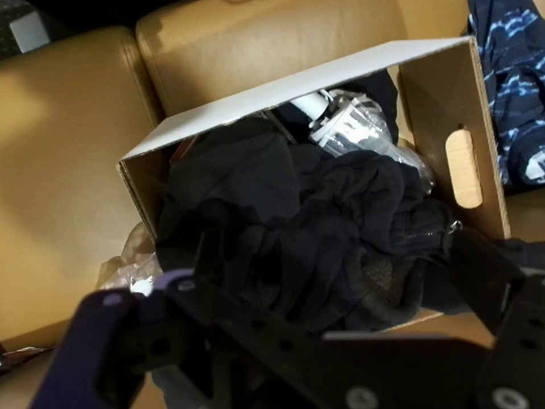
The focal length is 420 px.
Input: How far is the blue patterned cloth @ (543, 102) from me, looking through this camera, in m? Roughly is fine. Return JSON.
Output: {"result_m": 0.73}
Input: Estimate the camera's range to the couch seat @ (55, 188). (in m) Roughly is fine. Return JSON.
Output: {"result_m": 0.69}
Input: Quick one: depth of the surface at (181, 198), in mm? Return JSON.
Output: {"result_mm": 493}
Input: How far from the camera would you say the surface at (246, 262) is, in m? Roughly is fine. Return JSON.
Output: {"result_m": 0.49}
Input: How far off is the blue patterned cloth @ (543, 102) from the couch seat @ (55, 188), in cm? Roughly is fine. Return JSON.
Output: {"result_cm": 84}
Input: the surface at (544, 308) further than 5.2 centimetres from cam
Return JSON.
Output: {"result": true}
